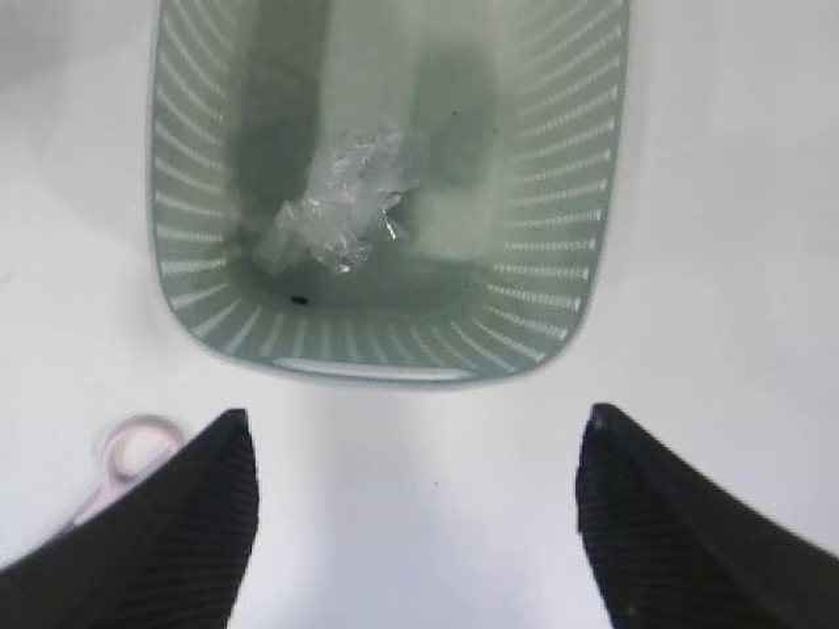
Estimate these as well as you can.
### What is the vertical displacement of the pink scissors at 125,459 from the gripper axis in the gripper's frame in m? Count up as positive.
-0.110

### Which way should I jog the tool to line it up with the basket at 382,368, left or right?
left

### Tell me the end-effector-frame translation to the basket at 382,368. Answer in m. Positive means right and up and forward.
-0.011, -0.050, 0.102

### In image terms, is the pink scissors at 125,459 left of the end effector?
Yes

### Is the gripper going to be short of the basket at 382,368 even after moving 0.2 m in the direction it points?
No

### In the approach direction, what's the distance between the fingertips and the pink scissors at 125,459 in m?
0.129

